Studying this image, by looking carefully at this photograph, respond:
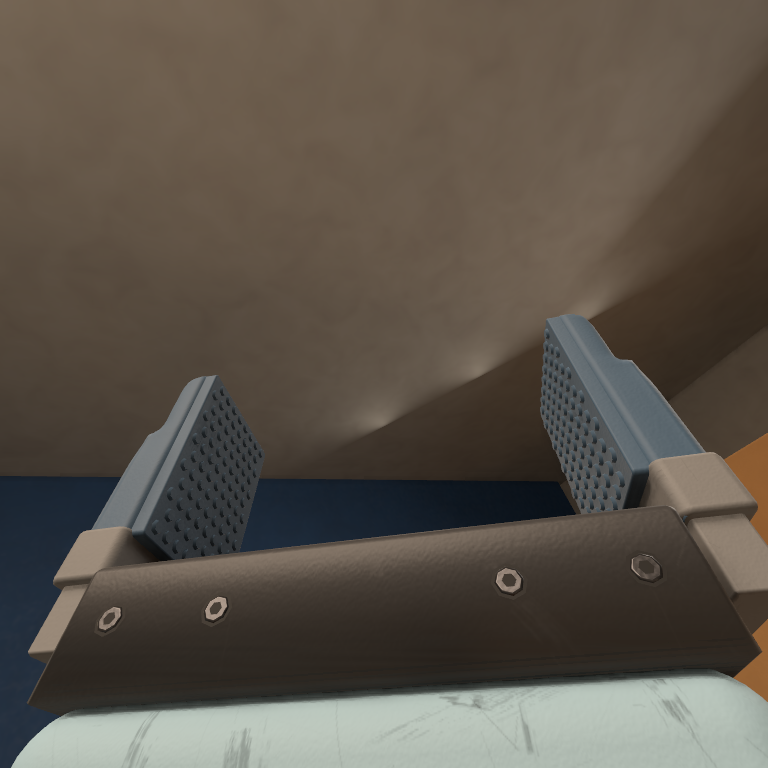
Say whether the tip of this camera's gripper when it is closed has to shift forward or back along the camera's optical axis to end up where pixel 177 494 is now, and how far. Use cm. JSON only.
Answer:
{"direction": "back", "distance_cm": 3.4}

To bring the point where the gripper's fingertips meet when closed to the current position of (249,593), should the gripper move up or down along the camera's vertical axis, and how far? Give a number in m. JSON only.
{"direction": "down", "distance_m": 0.028}

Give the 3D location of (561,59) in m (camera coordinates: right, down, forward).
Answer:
(1.143, -2.089, 2.699)

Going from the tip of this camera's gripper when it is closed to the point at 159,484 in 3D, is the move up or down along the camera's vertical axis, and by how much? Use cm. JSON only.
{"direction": "down", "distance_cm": 1.9}

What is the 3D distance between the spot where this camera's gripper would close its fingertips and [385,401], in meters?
4.805

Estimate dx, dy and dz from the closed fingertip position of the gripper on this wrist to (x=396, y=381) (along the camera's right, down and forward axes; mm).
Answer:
(140, -32, 4577)

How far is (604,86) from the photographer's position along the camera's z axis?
2886 millimetres

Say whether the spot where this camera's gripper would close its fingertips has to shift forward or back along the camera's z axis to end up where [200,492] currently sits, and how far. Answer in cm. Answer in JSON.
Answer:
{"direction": "back", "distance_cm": 2.4}

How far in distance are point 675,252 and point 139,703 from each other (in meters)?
5.326

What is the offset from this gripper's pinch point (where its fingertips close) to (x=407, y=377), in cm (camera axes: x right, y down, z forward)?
(26.3, -7.6, 457.1)

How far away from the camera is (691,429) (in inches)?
250.21

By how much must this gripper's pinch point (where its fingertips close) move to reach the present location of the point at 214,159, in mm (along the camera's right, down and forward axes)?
(-1072, -1423, 2519)

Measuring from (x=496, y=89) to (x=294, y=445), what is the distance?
13.274 feet

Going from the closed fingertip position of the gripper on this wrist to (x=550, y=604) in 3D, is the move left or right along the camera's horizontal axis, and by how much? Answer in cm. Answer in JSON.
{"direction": "right", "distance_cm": 2.1}

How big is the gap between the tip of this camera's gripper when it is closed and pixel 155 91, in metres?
3.022

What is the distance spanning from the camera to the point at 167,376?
386.6cm

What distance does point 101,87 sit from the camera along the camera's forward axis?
2268 millimetres

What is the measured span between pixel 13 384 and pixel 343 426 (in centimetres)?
310.4

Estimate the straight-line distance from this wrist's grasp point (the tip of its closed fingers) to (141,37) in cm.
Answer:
298.0

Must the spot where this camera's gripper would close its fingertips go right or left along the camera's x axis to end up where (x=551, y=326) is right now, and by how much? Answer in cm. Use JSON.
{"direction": "right", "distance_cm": 4.3}
